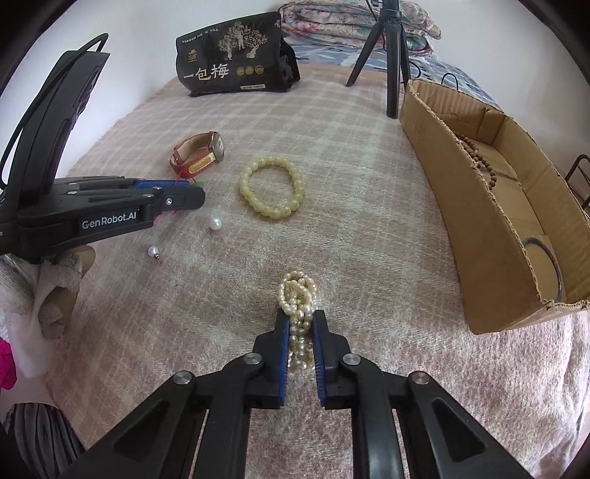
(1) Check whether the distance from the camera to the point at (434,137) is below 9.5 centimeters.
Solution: No
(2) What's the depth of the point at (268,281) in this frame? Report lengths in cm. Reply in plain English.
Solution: The camera sees the point at (268,281) at a depth of 13.6 centimeters.
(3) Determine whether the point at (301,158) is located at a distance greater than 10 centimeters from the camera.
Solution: Yes
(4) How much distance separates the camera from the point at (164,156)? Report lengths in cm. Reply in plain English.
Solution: The point at (164,156) appears at a camera distance of 22.2 centimeters.
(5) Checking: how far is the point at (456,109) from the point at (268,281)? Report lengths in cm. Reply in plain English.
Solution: The real-world distance between the point at (456,109) and the point at (268,281) is approximately 29.9 centimeters.
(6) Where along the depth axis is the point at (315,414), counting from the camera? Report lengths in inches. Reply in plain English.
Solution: In camera coordinates, the point at (315,414) has a depth of 3.8 inches.
